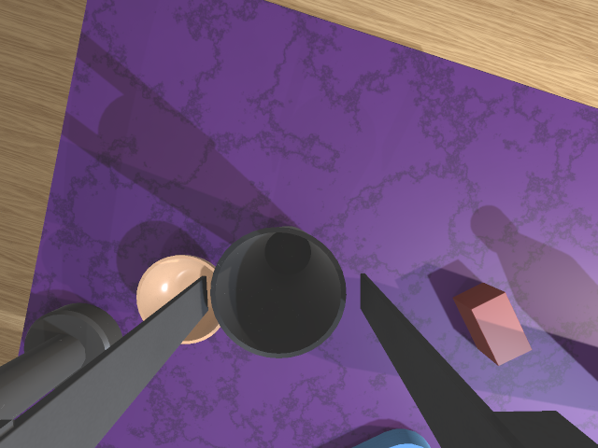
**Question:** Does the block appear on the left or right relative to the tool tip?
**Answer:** Right

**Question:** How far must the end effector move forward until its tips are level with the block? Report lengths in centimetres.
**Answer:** 7.4 cm

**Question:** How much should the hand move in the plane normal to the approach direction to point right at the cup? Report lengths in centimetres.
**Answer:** 0.9 cm to the left, 2.4 cm down

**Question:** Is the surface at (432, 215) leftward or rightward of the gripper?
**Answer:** Right

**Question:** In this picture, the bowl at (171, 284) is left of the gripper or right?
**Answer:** Left

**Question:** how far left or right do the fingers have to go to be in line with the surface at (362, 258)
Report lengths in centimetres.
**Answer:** 7.7 cm to the right

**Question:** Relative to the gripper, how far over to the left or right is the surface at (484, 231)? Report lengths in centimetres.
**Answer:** 20.6 cm to the right

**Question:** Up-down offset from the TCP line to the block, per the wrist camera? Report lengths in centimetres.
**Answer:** 6.1 cm down

